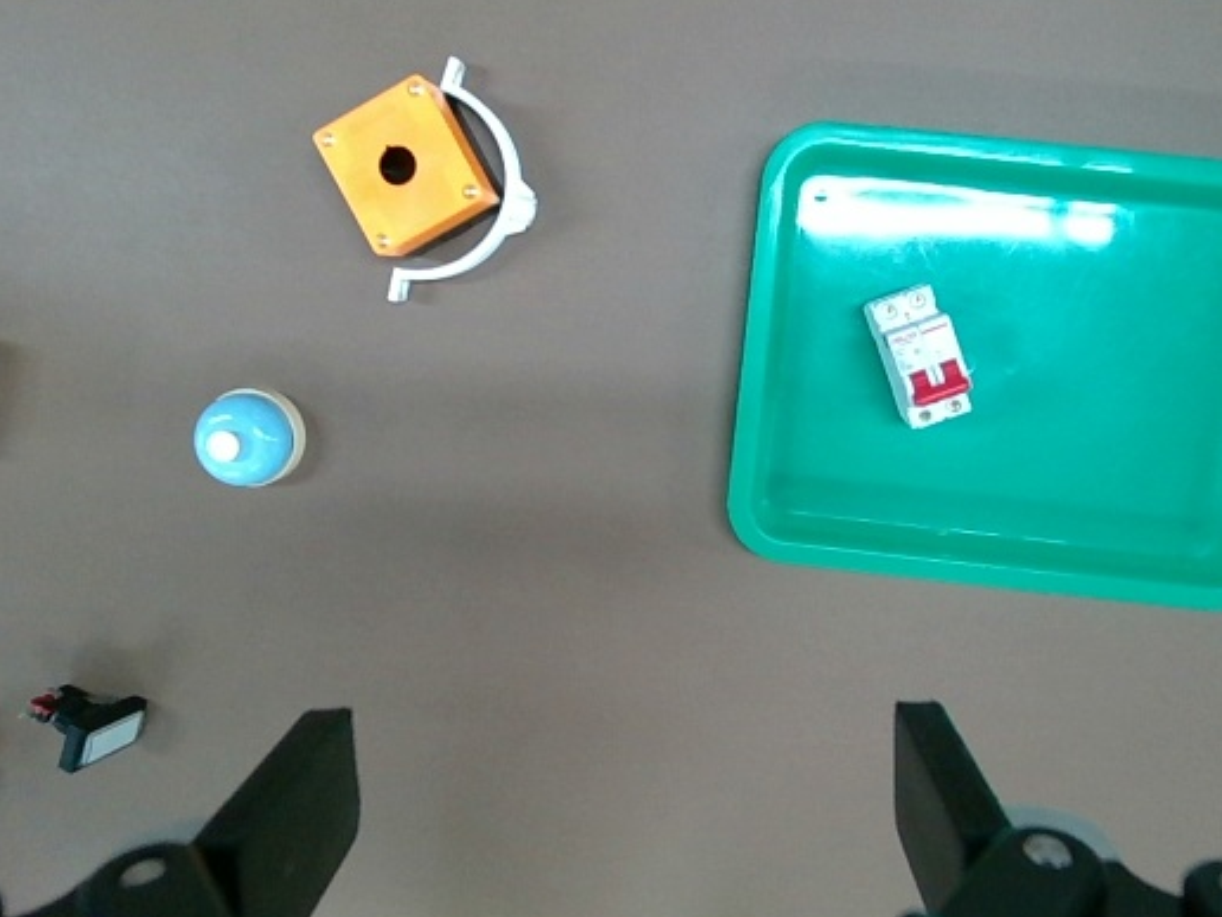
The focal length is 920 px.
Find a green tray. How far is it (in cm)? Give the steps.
Location: (1135, 299)
Opposite edges: (1009, 587), (1057, 144)
Apparent span = √((1057 − 1009)² + (587 − 144)²) = 446 px
Actual span ≈ 26.3 cm
Depth = focal length × actual span / apparent span = 920 × 26.3 / 446 = 54.3 cm
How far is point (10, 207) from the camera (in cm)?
59.3
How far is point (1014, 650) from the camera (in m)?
0.586
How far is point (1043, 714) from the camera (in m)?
0.590
